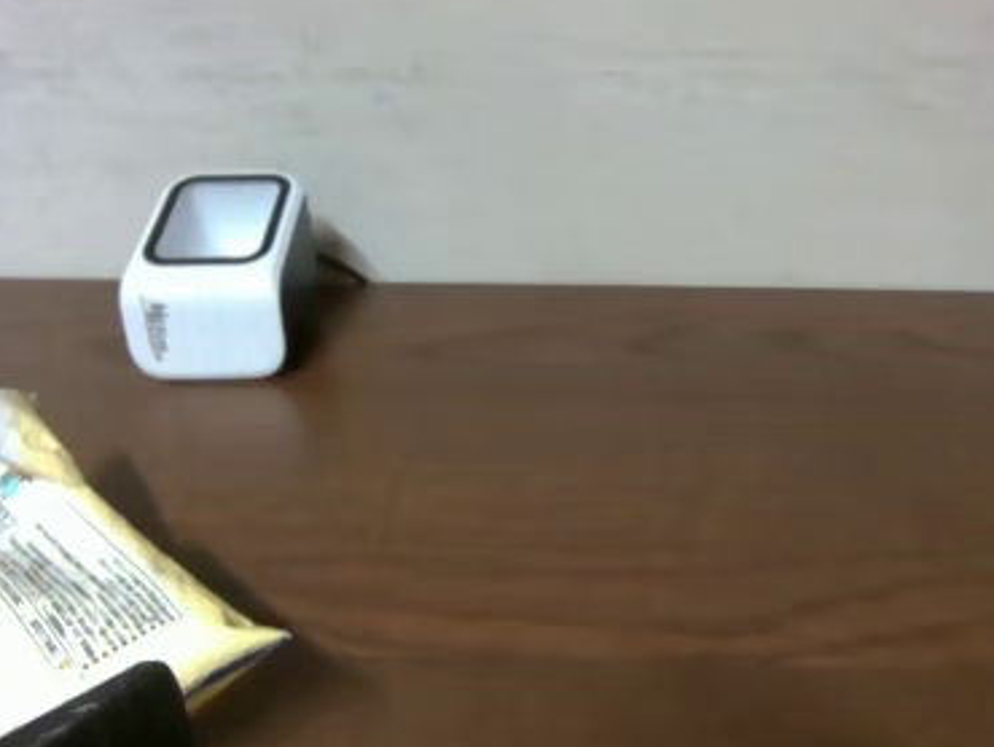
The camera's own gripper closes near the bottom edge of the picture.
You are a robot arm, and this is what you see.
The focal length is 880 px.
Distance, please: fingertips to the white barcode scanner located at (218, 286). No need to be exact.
I estimate 17 inches.

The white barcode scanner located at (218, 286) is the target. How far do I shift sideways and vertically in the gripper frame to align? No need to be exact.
You'd move 8 inches left and 2 inches down.

